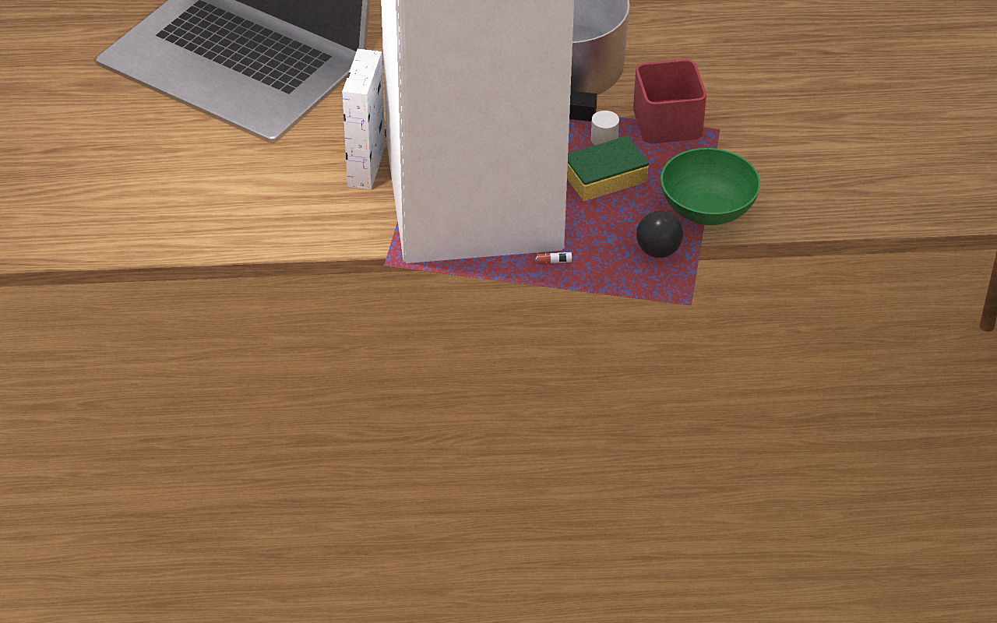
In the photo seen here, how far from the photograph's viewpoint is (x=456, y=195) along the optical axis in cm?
305.3

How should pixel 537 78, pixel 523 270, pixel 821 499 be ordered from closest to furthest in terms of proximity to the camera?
pixel 537 78 → pixel 523 270 → pixel 821 499

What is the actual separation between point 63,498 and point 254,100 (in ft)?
2.962

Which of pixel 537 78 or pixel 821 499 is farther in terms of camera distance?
pixel 821 499

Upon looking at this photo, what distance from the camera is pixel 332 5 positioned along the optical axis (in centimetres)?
342.3

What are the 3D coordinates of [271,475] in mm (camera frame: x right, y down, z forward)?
(-402, 291, 3900)

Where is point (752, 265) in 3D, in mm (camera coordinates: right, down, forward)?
(496, -90, 4292)

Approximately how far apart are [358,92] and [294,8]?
41.2 centimetres

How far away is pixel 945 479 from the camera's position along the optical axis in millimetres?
3906

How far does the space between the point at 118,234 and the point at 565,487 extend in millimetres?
1064

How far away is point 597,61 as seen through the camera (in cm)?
335.2

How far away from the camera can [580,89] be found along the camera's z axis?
337.8 cm

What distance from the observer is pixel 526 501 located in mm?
3862

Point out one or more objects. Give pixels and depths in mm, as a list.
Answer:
- bin [669,101]: 3272 mm
- cylinder [604,127]: 3287 mm

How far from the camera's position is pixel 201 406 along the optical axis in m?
4.015

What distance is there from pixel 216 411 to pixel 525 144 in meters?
1.216

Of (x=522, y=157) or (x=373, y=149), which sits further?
(x=373, y=149)

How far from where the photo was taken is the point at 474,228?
3.102 m
